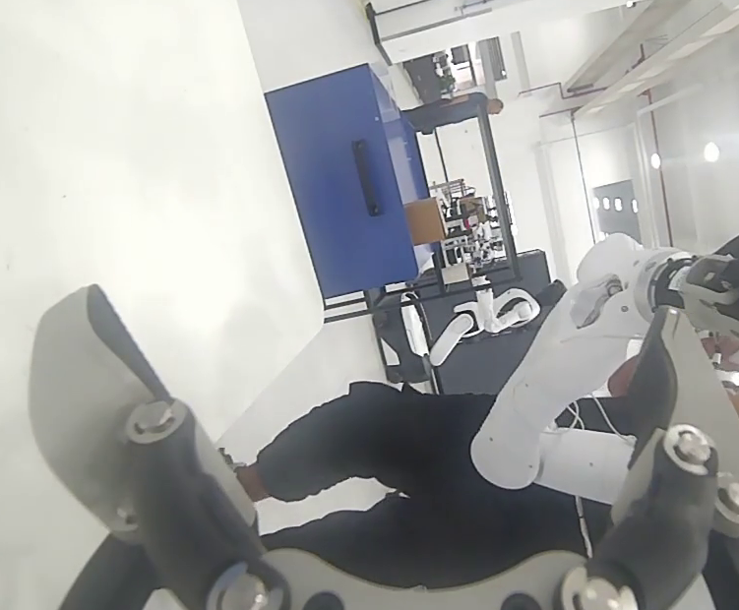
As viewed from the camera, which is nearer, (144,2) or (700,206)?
(144,2)

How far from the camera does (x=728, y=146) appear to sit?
17.216 ft

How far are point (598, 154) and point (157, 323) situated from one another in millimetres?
7974

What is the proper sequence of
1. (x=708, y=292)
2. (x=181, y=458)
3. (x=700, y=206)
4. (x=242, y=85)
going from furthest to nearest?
(x=700, y=206)
(x=242, y=85)
(x=708, y=292)
(x=181, y=458)

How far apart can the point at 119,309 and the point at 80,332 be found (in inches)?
12.36

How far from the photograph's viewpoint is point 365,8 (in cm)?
593.7

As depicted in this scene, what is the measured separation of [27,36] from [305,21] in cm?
374.9

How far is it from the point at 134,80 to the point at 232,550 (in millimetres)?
485

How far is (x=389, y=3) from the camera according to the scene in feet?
19.016

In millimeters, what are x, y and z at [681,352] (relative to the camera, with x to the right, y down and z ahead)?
(72, 11, 100)

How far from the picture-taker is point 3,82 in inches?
12.30

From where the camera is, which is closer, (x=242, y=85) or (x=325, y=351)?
(x=242, y=85)

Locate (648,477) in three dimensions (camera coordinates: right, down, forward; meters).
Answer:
(0.048, 0.030, 0.076)

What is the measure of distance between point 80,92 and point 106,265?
0.447 ft

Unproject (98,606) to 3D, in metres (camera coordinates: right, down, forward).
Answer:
(-0.043, 0.048, 0.079)

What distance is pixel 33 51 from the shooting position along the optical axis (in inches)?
13.36

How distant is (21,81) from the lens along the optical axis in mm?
325

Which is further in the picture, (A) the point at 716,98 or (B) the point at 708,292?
(A) the point at 716,98

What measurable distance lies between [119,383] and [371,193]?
0.810 m

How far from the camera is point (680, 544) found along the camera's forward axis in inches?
2.56

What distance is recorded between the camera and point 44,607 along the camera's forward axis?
267 millimetres

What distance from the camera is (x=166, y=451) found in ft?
0.247

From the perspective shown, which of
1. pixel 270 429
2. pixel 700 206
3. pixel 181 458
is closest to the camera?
pixel 181 458
